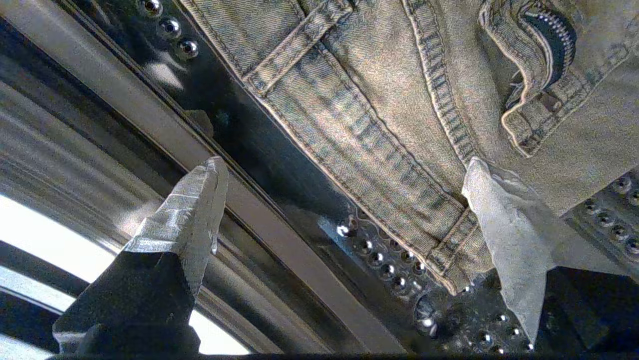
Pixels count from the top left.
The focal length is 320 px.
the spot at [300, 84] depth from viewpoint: 22.9 cm.
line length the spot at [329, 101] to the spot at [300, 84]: 2.4 cm.
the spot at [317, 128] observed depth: 23.9 cm.
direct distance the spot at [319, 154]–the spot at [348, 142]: 2.4 cm.
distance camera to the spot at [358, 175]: 24.7 cm.
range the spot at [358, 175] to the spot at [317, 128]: 4.8 cm.
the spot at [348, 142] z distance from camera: 24.2 cm.
